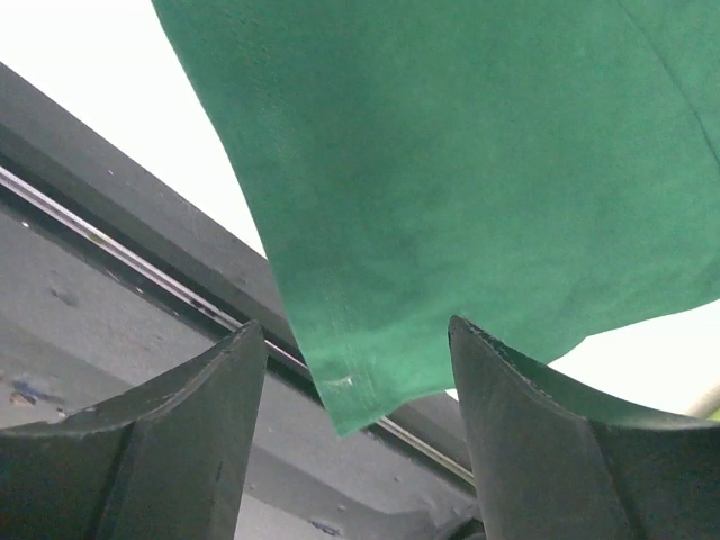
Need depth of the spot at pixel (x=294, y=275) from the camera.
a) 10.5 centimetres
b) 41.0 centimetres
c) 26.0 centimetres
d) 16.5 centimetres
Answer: d)
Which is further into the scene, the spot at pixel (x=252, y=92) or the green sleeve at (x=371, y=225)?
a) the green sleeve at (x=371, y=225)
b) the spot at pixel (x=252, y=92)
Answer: a)
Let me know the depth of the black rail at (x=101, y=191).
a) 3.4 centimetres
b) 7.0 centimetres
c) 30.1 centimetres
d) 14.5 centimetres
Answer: d)
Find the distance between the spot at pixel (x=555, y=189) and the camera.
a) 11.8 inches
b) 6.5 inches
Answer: b)
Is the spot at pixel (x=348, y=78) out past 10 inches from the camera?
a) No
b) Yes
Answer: a)
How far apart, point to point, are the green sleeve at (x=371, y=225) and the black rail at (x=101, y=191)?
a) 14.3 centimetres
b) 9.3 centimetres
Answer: b)
